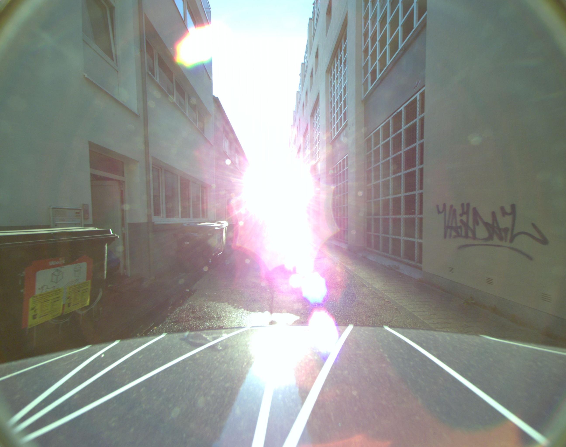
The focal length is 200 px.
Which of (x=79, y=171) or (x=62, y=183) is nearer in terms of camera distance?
(x=62, y=183)

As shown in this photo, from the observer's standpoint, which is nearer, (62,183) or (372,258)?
(62,183)

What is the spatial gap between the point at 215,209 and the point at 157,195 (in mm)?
4146

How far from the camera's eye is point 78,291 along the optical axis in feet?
7.35

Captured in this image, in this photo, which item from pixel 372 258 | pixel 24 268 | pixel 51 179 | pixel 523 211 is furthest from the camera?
pixel 372 258

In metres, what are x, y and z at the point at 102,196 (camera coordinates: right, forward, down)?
(-3.80, 4.17, -0.61)

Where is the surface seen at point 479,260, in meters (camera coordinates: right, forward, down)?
(3.01, 3.07, 0.54)

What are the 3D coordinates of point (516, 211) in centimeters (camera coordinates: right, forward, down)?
(303, 259, -19)

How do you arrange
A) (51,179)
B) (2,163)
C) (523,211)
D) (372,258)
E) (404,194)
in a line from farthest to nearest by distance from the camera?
(372,258), (404,194), (51,179), (523,211), (2,163)

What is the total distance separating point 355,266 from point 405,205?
231 cm

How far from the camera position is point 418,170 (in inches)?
189

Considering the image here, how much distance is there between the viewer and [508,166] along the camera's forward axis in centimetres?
265

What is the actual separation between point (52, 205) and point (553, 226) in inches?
245

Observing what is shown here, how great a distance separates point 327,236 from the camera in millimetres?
12267

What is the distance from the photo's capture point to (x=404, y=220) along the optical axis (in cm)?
536

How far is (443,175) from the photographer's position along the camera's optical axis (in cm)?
369

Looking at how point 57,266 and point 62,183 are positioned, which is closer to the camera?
point 57,266

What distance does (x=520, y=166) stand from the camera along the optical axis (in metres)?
2.50

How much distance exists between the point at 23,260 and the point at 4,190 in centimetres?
117

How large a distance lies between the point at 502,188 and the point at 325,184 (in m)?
9.87

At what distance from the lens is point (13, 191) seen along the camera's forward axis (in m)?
2.31

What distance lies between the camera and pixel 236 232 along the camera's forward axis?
46.5ft

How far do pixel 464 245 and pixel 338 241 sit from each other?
25.3 ft
